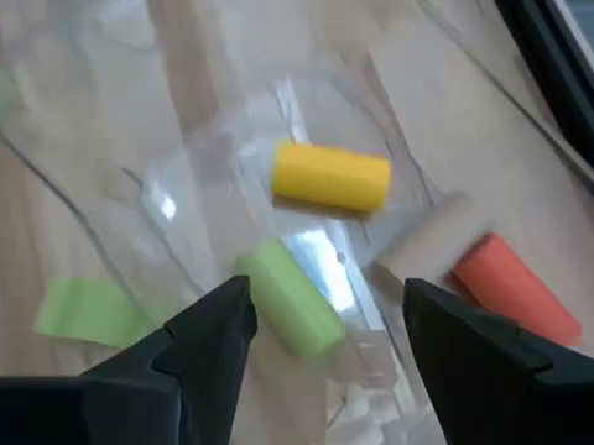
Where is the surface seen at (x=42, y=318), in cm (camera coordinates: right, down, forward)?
(-12.4, 4.7, 19.0)

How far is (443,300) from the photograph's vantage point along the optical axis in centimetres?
8.8

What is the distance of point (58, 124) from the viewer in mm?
247

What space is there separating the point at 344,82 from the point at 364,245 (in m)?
0.11

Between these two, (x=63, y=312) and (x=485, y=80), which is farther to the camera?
(x=485, y=80)

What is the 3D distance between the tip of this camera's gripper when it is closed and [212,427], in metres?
0.05

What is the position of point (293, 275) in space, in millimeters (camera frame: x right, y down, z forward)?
(-2, 28, 209)

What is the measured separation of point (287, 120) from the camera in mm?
251

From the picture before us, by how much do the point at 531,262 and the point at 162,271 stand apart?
0.698 feet

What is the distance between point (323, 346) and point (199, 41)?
209mm

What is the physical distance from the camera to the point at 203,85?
256mm

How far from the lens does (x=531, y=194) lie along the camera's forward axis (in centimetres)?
24.2

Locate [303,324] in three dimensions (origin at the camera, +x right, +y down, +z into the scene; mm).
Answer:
(3, 51, 197)

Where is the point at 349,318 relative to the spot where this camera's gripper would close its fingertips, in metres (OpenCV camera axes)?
(0.020, 0.034, 0.113)

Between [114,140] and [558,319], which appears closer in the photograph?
[558,319]

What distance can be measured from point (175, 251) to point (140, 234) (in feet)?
0.08

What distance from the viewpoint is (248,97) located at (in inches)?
10.03

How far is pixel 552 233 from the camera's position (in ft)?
0.78

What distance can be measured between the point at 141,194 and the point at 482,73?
230 mm

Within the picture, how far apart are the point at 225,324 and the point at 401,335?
0.538ft

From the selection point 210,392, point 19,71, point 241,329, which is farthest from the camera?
point 19,71

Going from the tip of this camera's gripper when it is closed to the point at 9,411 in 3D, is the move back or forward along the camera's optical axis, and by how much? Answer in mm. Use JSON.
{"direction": "back", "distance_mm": 75}

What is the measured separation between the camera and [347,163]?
0.21 meters

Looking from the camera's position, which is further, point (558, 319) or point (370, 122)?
point (370, 122)

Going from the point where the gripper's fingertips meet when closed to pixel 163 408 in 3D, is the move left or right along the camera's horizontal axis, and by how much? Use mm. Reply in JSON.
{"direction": "left", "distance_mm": 27}

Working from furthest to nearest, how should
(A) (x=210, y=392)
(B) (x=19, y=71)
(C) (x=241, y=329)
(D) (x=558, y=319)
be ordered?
(B) (x=19, y=71), (D) (x=558, y=319), (C) (x=241, y=329), (A) (x=210, y=392)

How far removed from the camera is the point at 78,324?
0.644 ft
